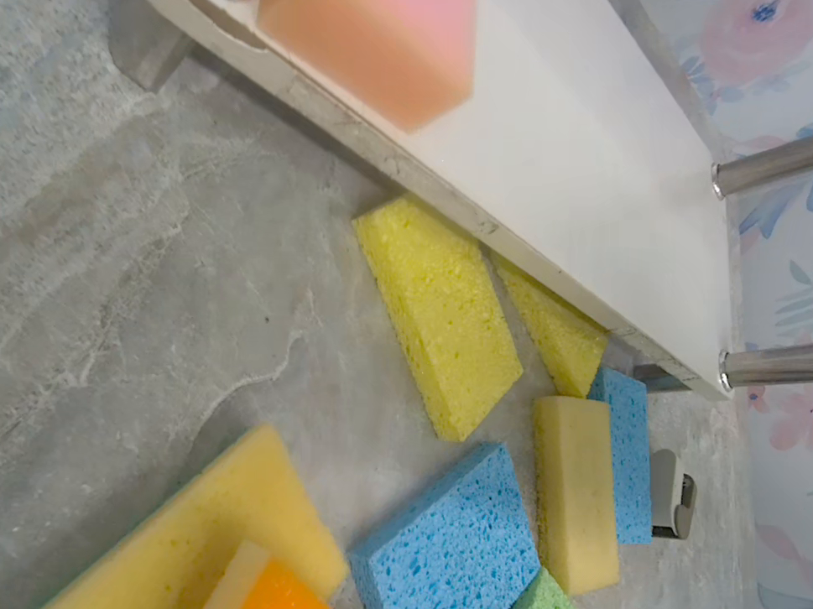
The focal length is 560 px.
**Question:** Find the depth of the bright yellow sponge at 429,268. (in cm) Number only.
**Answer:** 29.4

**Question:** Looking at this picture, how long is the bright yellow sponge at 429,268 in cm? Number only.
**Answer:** 11.8

